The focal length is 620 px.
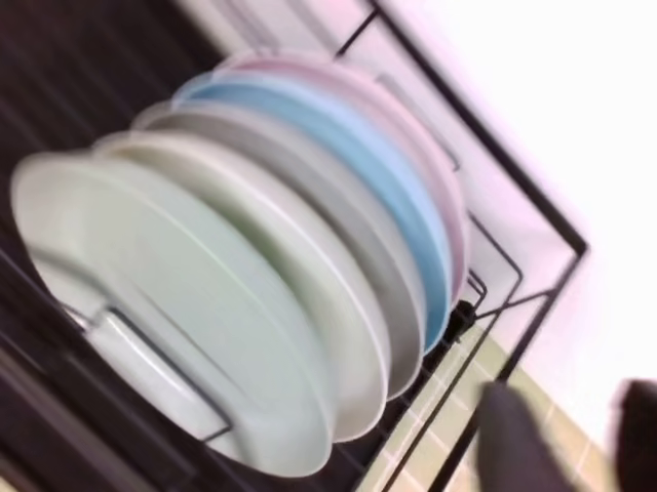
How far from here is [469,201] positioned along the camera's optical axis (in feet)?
1.496

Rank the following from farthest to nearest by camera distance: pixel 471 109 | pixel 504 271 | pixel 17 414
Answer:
1. pixel 504 271
2. pixel 471 109
3. pixel 17 414

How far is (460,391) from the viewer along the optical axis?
0.492 meters

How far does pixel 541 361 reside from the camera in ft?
1.700

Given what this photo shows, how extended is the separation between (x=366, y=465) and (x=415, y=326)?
0.179 metres

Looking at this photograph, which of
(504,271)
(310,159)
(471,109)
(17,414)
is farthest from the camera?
(504,271)

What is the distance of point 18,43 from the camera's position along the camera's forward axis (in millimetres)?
399

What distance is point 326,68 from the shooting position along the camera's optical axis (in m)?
0.302

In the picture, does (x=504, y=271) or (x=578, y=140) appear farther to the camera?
(x=504, y=271)

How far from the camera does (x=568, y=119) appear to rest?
36.9cm

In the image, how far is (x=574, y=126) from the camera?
0.369 metres

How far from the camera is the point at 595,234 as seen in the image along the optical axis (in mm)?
410

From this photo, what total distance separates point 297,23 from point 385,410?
284 millimetres

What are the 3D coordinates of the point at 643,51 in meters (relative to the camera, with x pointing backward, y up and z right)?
(-0.320, 0.108, 0.166)

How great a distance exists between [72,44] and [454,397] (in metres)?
0.373

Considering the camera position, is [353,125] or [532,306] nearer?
[353,125]

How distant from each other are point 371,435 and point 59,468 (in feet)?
0.654

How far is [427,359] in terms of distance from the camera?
0.479 meters

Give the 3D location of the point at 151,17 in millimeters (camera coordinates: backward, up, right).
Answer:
(-445, 174, -118)

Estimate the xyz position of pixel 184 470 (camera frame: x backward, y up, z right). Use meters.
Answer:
(-0.372, -0.123, -0.079)

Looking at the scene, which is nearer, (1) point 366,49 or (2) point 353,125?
(2) point 353,125

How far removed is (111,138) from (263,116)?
17.6 cm

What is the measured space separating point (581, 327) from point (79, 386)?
351 mm
